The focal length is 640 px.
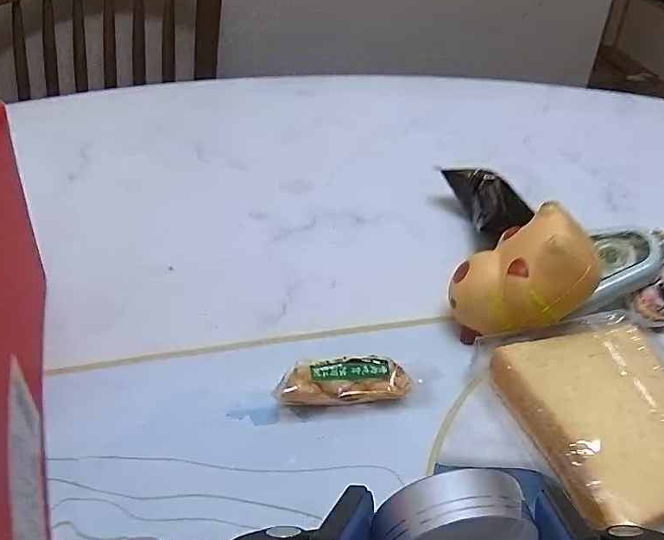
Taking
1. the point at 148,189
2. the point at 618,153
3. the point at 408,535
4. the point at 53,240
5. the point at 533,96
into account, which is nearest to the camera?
the point at 408,535

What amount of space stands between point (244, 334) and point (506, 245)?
0.131m

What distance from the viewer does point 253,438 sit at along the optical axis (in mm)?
265

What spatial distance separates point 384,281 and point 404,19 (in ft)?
3.283

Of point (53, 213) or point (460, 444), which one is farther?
point (53, 213)

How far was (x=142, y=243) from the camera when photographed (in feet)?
1.193

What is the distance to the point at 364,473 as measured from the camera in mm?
254

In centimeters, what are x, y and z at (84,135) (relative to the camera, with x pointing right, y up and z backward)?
(-19.0, 10.4, -46.0)

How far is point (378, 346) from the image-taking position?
0.310m

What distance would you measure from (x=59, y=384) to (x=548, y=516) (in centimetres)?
23.9

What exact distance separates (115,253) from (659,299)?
303 millimetres

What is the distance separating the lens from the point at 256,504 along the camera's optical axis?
240 millimetres

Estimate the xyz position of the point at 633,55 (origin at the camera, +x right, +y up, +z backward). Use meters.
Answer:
(1.431, 1.102, -2.828)

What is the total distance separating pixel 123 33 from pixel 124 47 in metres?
0.026

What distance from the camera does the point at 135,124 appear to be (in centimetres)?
47.3

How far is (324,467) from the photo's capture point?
255mm

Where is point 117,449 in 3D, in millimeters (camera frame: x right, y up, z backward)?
(-93, -73, -257)

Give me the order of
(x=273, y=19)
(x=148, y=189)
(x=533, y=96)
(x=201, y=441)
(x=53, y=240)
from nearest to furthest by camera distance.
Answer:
(x=201, y=441) < (x=53, y=240) < (x=148, y=189) < (x=533, y=96) < (x=273, y=19)

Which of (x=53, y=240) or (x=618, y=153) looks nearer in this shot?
(x=53, y=240)

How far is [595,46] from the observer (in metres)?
1.333

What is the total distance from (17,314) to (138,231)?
0.126 meters

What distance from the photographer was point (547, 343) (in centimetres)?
28.4

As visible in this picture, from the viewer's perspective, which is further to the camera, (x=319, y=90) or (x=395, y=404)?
(x=319, y=90)
